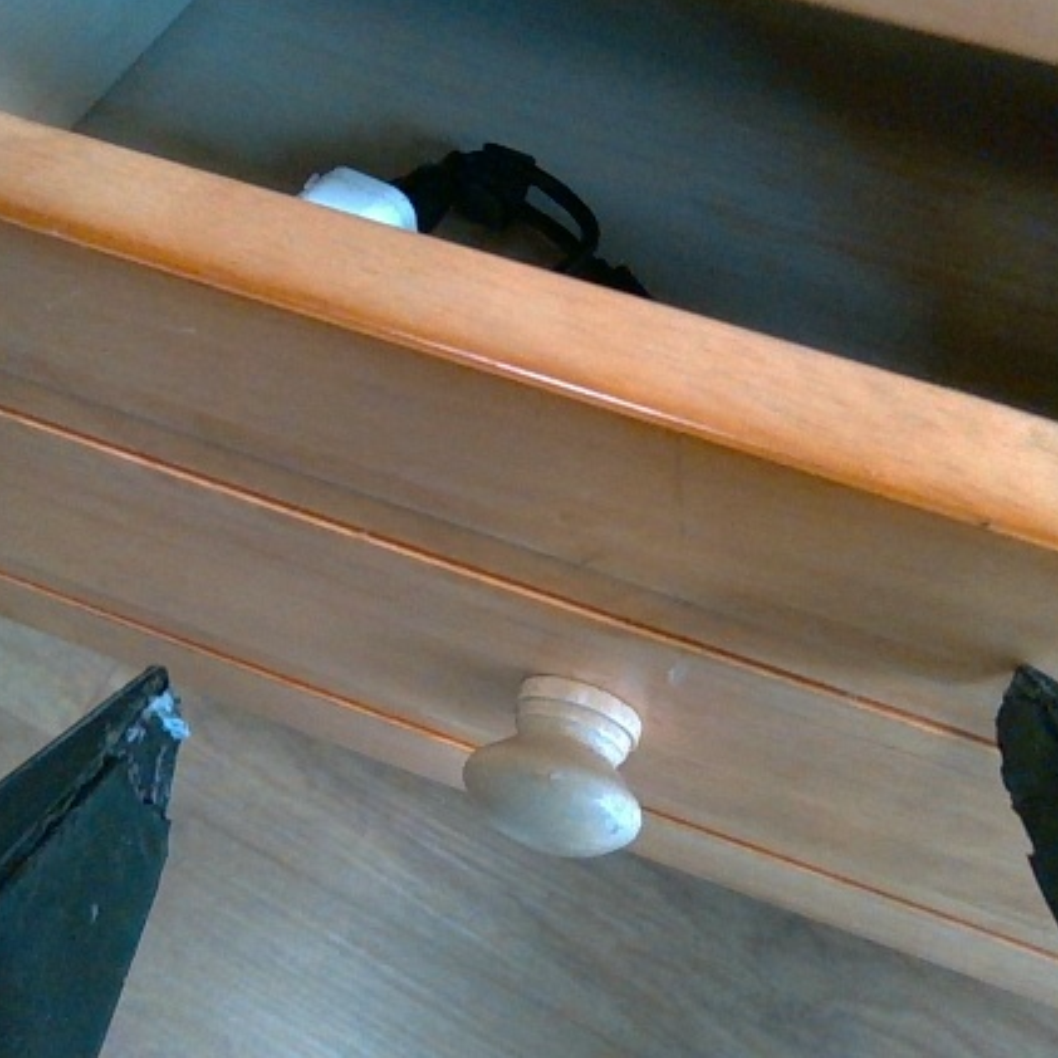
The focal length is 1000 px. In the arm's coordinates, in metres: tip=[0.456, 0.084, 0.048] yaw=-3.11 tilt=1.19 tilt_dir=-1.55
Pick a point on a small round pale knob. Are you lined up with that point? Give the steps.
Small round pale knob: at (549, 787)
Spot straight below the gripper: (544, 795)
Gap right in the picture ≈ 0.000 m
Gap up in the picture ≈ 0.001 m
Picture right, in the arm's axes = (cos(yaw), sin(yaw)) = (cos(-3.11), sin(-3.11)) = (-1.000, -0.032)
Picture up, in the arm's axes = (-sin(yaw), cos(yaw)) = (0.032, -1.000)
Move = gap right × picture right + gap up × picture up = 0.000 × (-1.000, -0.032) + 0.001 × (0.032, -1.000) = (0.000, -0.001) m
Target = tip + move = (0.456, 0.084) + (0.000, -0.001) = (0.456, 0.083) m
Length of the move = √(0.000² + (-0.001)²) = 0.001 m
Lined up (within 0.02 m)? 0.001 < 0.02, so yes
